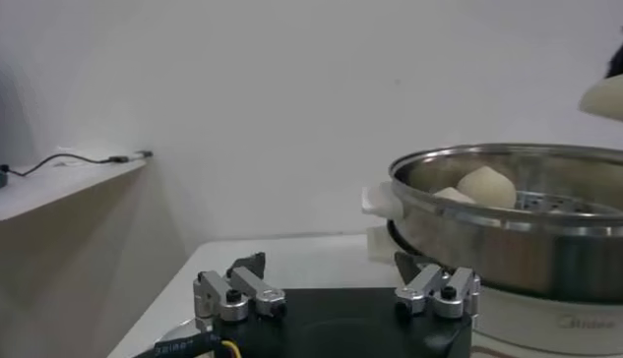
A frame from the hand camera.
The depth of the spot at (334, 95) exceeds that of the spot at (499, 224) by 0.40 meters.
The vector from the spot at (248, 98) to the spot at (515, 262) has a length of 0.56 meters.
The camera sees the spot at (400, 81) at a depth of 0.64 meters.
The estimated distance from the spot at (69, 86) to the spot at (499, 224) is 0.83 meters.
Measured from the camera, the farther of the spot at (515, 262) and the spot at (69, 86) is the spot at (69, 86).
